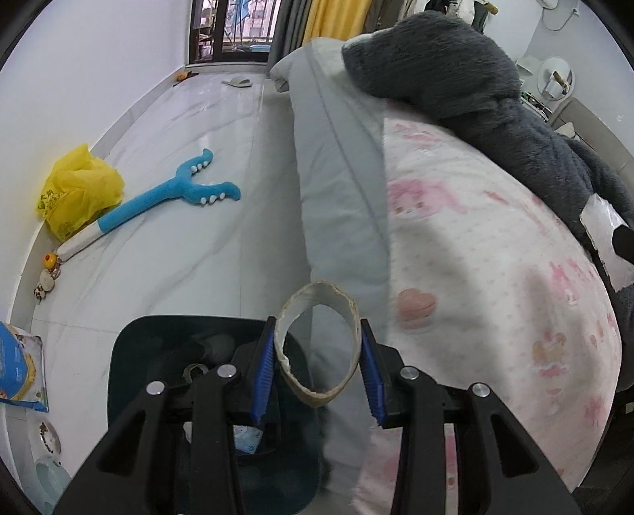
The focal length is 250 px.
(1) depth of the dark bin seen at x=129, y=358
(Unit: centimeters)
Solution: About 21.3 centimeters.
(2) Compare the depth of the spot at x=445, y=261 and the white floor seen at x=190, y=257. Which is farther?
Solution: The white floor seen at x=190, y=257.
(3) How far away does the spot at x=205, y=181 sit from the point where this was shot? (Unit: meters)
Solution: About 0.743 meters.
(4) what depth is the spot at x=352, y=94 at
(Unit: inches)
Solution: About 12.9 inches.
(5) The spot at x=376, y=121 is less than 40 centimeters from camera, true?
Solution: Yes.
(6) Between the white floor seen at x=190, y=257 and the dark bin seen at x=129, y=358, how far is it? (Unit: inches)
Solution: About 15.8 inches.
